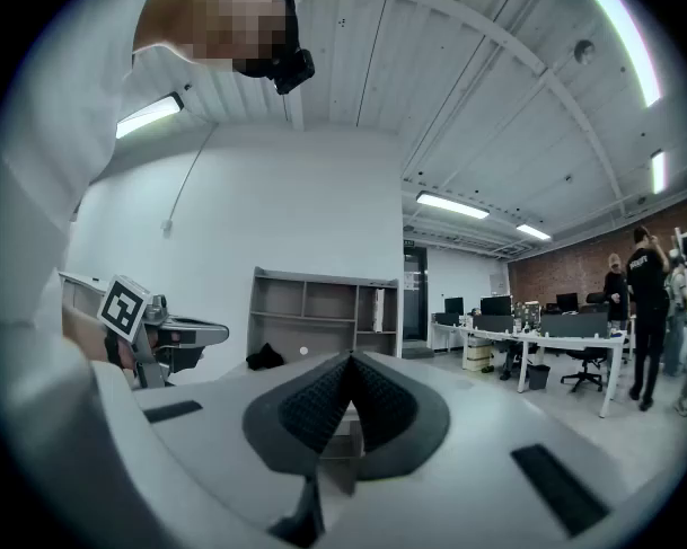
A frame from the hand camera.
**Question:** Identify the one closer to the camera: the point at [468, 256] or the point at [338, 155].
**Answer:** The point at [338, 155].

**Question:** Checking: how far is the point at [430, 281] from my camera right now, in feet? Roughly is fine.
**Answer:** 13 ft.

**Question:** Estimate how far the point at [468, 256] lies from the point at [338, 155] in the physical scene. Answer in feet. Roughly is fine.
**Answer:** 16 ft.

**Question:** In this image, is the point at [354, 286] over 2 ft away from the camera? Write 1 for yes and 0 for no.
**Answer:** 1

